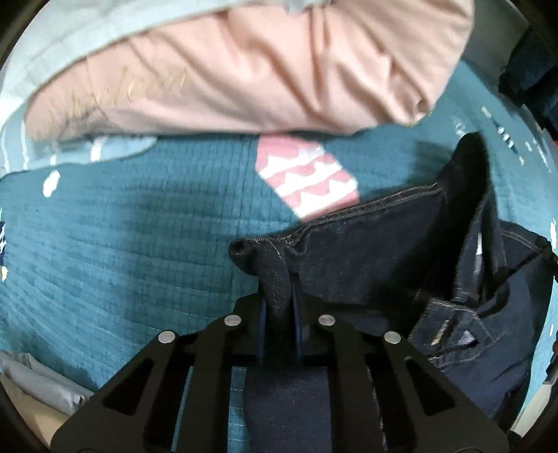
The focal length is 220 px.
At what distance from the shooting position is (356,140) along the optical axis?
0.176 m

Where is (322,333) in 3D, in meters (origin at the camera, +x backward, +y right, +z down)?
(-0.070, 0.016, 0.040)

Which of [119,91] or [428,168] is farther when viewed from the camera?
[428,168]

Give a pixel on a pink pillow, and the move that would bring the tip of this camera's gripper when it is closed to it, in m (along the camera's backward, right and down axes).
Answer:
(262, 77), offset (0.035, -0.009, -0.114)

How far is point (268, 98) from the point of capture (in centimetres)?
10.7

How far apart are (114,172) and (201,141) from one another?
0.093 meters

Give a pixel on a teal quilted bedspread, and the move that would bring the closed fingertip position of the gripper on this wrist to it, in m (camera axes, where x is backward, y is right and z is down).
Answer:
(122,244), offset (-0.007, -0.125, -0.019)

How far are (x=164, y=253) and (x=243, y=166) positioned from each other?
0.294 feet

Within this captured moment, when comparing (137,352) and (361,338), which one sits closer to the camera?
(361,338)

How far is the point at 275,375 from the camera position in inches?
3.71

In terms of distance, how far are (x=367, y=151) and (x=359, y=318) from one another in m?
0.141

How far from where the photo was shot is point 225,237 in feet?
0.475

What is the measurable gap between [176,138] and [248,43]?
0.117 m

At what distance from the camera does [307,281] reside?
135mm

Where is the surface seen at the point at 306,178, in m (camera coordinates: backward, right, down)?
(-0.161, 0.021, -0.035)

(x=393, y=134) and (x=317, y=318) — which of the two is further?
(x=393, y=134)

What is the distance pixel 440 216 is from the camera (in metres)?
0.152

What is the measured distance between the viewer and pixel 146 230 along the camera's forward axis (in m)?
0.142

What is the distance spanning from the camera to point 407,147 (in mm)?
182
